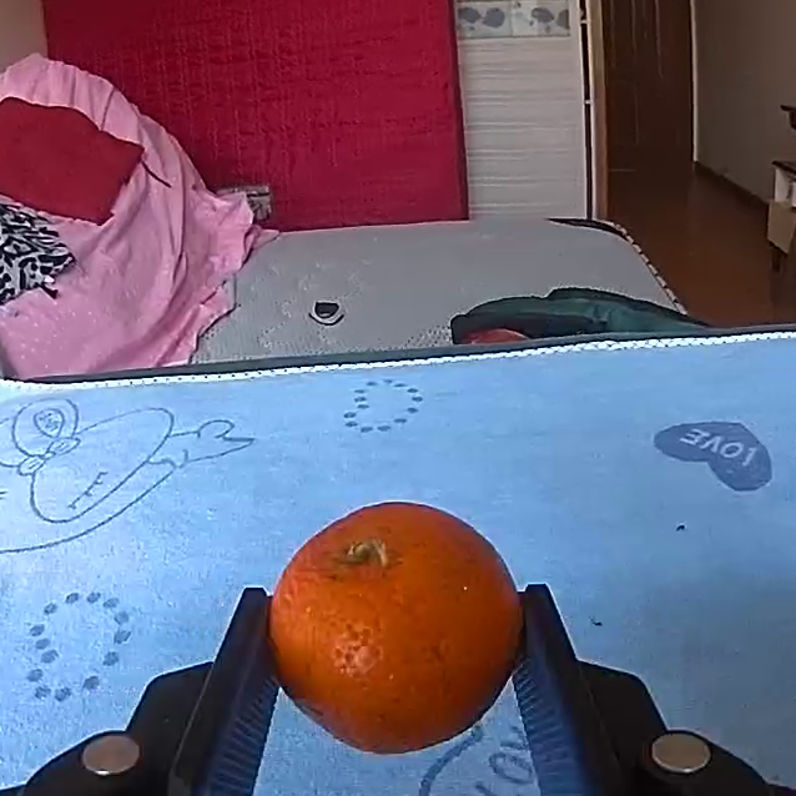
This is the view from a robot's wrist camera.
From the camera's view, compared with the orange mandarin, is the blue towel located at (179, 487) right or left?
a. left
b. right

a

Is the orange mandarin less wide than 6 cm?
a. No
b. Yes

b

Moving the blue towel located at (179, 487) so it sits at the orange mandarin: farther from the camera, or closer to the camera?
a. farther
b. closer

b

